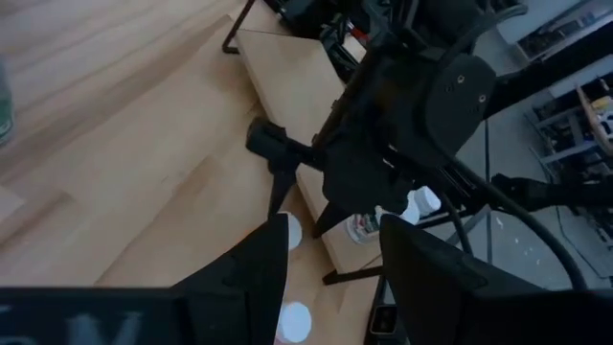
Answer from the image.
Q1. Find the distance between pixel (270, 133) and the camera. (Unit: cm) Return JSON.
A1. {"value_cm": 28.2}

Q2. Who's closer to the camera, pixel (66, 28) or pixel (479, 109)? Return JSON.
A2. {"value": "pixel (479, 109)"}

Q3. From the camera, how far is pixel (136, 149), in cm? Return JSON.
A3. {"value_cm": 36.1}

